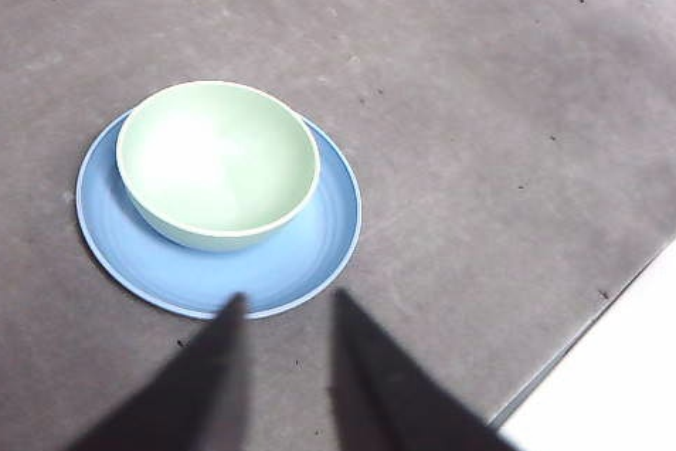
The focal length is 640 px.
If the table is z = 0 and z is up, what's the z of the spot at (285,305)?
~0.8 inches.
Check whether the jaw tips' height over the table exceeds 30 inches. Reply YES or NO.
NO.
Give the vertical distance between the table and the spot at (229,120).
~1.2 inches.
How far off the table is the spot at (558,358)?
~0.0 inches.
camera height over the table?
~15.2 inches.
